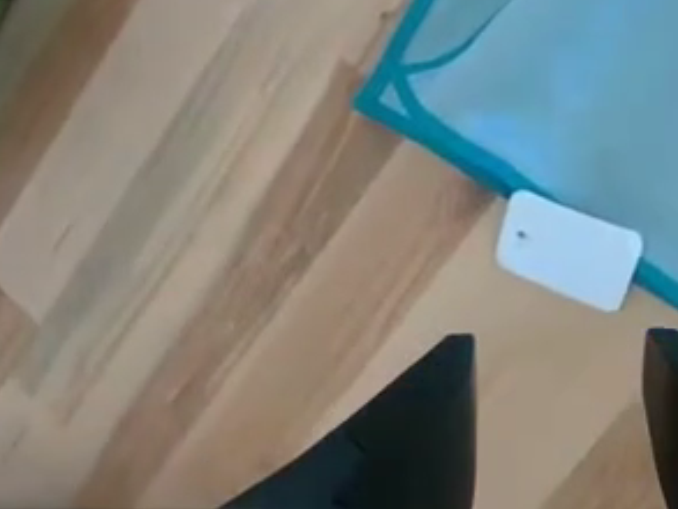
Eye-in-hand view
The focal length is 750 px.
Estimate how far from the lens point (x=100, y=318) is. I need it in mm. About 360 mm
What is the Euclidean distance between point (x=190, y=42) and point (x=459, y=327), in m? About 0.164 m
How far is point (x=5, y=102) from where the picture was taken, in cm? About 37.2 cm
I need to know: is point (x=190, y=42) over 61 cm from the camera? No
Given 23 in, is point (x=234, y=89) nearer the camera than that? Yes
